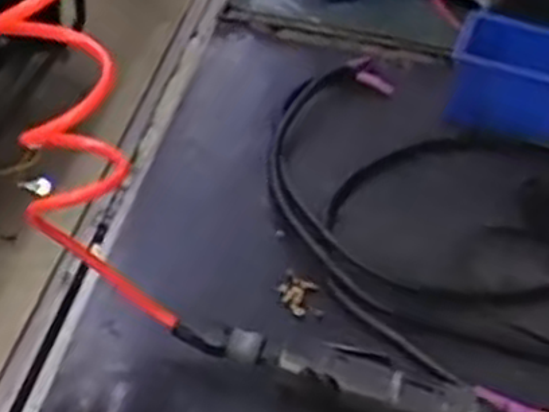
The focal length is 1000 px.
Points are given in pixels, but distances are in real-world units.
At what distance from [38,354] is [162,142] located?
264mm

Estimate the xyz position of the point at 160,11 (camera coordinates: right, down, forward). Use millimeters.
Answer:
(-129, -221, 1136)

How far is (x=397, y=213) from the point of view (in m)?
0.85

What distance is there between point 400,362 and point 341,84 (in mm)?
367

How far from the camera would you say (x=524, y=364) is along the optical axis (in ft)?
2.44

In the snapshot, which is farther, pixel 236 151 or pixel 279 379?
pixel 236 151

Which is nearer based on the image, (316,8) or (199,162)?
(199,162)

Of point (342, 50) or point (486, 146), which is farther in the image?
point (342, 50)

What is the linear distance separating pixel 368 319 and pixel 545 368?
0.436 ft

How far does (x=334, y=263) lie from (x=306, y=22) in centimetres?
40.6

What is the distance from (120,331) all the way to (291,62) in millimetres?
430

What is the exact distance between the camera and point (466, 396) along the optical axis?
652 millimetres

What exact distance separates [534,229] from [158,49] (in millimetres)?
463

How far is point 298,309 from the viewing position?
0.76m

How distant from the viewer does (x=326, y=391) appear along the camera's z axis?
0.67 metres

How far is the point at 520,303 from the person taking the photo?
786 millimetres

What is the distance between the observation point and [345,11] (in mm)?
1145

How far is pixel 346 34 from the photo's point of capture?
1111 mm

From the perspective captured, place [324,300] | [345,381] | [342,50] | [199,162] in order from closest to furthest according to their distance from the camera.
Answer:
[345,381] → [324,300] → [199,162] → [342,50]

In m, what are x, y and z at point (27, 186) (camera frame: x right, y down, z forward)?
(-0.211, -0.017, 0.848)

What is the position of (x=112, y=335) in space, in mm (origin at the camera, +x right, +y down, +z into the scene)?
(-118, 94, 725)

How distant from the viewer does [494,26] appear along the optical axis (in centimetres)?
100.6

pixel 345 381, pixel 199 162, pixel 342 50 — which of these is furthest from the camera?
pixel 342 50
